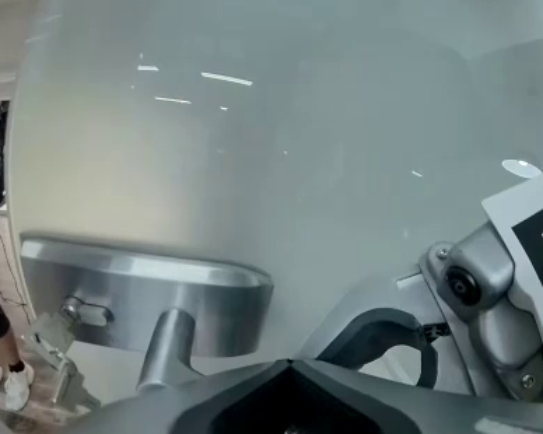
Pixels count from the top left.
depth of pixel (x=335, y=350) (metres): 0.099
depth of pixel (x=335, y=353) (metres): 0.098
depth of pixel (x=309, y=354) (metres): 0.103
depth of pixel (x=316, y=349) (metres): 0.103
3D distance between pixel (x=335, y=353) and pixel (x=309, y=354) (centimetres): 1.5
